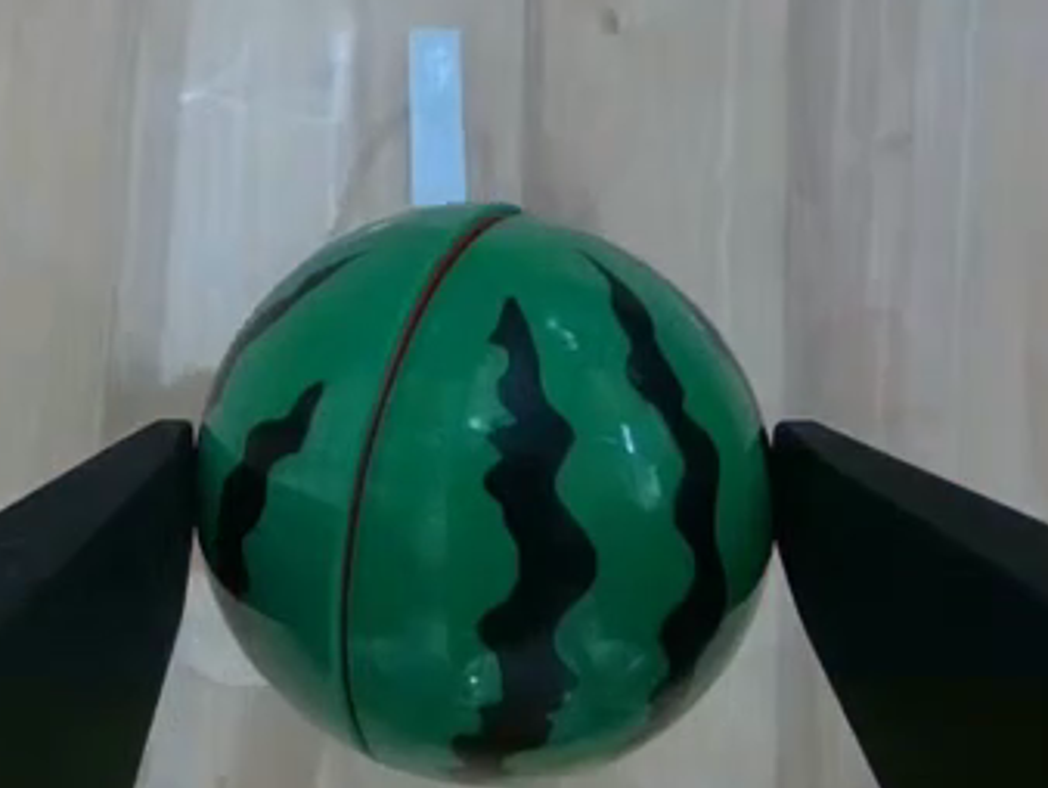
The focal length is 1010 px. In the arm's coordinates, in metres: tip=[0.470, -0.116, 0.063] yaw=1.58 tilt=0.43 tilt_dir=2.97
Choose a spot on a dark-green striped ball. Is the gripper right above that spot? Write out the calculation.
Dark-green striped ball: at (485, 488)
Spot straight below the gripper: (497, 475)
Error right in the picture ≈ -0.005 m
Error up in the picture ≈ 0.002 m
Picture right, in the arm's axes = (cos(yaw), sin(yaw)) = (cos(1.58), sin(1.58)) = (-0.009, 1.000)
Picture up, in the arm's axes = (-sin(yaw), cos(yaw)) = (-1.000, -0.009)
Move = error right × picture right + error up × picture up = -0.005 × (-0.009, 1.000) + 0.002 × (-1.000, -0.009) = (-0.002, -0.005) m
Target = tip + move = (0.470, -0.116) + (-0.002, -0.005) = (0.468, -0.121) m
Length of the move = √((-0.002)² + (-0.005)²) = 0.005 m
Lined up (within 0.02 m)? 0.005 < 0.02, so yes
